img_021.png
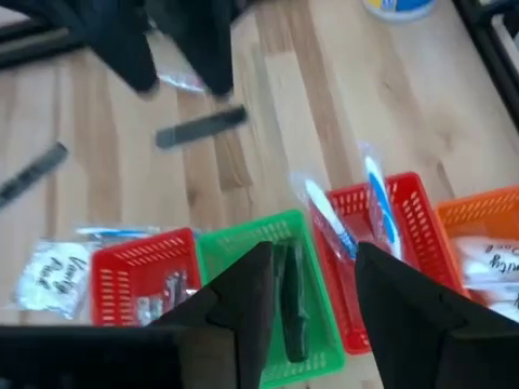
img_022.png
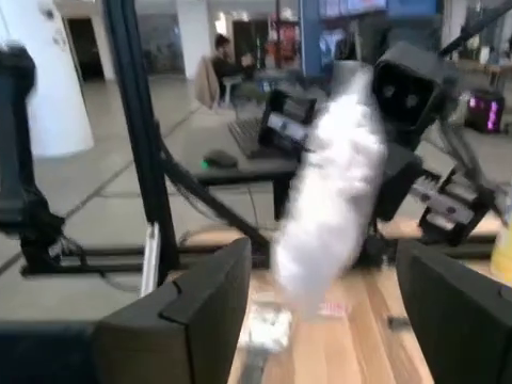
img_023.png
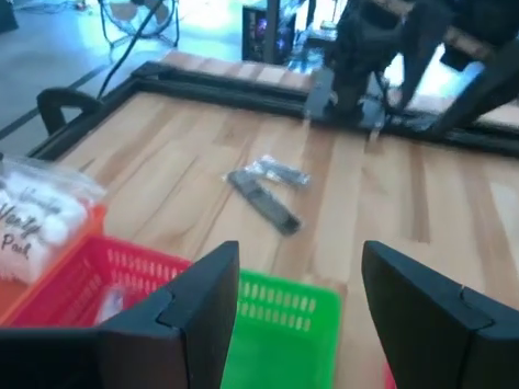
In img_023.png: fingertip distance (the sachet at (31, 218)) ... 298 millimeters
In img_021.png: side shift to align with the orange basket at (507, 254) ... 190 millimeters right
